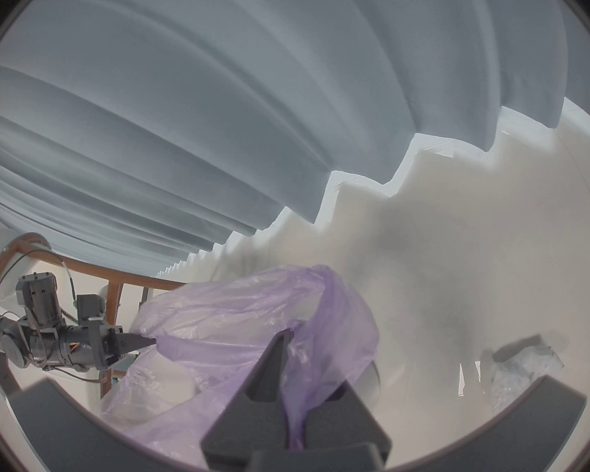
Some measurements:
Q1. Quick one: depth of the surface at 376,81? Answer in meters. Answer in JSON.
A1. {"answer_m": 0.198}

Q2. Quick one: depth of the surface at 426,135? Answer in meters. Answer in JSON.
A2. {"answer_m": 0.297}

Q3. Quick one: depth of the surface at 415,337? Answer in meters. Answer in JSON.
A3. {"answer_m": 0.237}

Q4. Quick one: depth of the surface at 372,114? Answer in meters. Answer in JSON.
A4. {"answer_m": 0.222}

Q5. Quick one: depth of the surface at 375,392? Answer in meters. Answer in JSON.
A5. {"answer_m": 0.232}

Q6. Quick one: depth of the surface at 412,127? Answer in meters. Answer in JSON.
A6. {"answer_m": 0.290}

